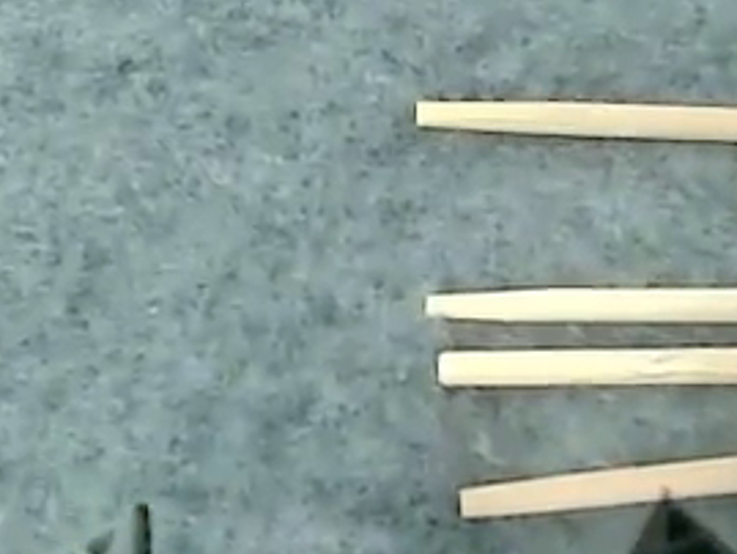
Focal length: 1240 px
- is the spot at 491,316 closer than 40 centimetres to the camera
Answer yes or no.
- Yes.
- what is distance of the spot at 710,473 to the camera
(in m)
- Roughly 0.173 metres.
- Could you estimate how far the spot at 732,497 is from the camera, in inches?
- Roughly 6.9 inches.
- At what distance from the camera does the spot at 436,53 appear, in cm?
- Roughly 19.2 centimetres.
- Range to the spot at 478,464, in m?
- Roughly 0.172 metres.
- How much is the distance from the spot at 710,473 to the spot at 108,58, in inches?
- Roughly 4.2 inches.
